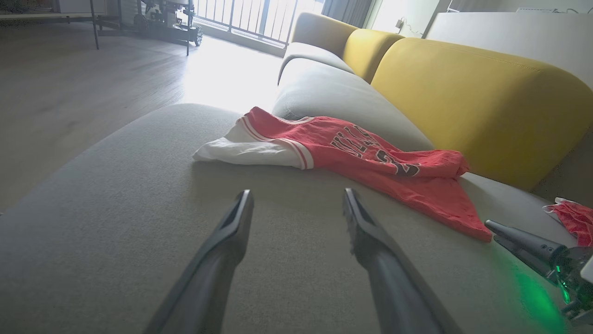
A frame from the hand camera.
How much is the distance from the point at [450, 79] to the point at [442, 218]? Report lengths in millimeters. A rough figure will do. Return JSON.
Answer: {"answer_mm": 744}
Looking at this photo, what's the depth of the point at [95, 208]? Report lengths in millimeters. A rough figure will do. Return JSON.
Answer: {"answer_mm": 206}
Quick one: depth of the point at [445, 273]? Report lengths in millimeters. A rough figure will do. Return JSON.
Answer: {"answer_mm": 244}
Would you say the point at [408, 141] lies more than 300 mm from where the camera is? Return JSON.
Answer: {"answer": true}
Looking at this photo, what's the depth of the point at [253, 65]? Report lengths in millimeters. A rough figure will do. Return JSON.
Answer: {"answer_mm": 2328}
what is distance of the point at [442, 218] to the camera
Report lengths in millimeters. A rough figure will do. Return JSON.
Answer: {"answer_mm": 310}
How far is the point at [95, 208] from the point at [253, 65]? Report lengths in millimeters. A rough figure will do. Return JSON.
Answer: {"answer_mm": 2369}
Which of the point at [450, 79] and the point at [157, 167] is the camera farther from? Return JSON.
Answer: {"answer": "point at [450, 79]"}
